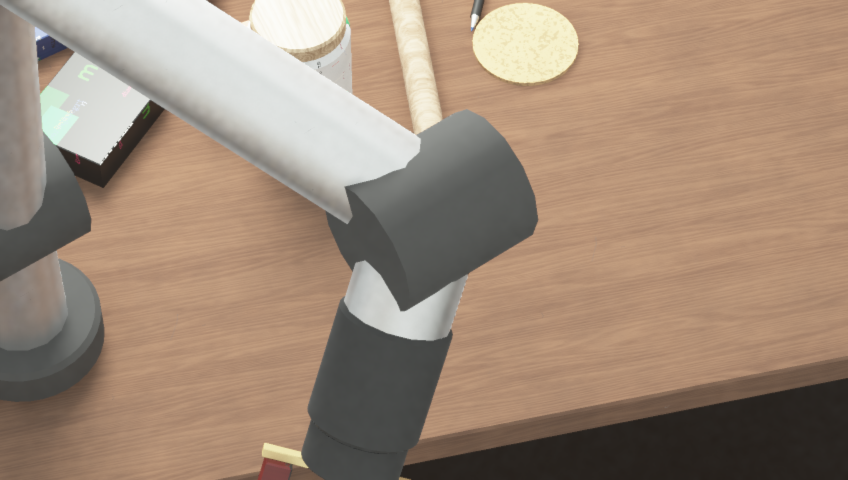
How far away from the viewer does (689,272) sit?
1.903m

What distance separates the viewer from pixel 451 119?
1.484 metres

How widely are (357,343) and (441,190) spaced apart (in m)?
0.111

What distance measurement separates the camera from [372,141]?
1450 millimetres

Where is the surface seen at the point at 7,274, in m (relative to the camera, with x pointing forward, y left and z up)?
(1.718, 0.287, -0.024)

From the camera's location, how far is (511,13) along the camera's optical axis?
2054 mm

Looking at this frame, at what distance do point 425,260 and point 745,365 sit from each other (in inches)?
18.99

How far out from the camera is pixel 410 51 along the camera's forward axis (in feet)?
6.568

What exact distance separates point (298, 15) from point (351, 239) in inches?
16.58

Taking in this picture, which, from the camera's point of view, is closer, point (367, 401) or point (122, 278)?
point (367, 401)

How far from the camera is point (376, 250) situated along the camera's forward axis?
1.457 m

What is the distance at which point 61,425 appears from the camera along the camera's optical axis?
181.7 cm

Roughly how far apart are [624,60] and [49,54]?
46.8cm

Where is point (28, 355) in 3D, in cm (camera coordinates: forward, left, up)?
(181.2, 28.8, -8.4)

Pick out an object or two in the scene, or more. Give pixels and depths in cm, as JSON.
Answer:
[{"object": "box", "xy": [94, 119], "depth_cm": 195.0}]

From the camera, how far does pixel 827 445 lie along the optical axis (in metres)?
2.771

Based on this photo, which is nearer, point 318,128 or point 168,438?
point 318,128

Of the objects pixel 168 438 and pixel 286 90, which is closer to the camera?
pixel 286 90
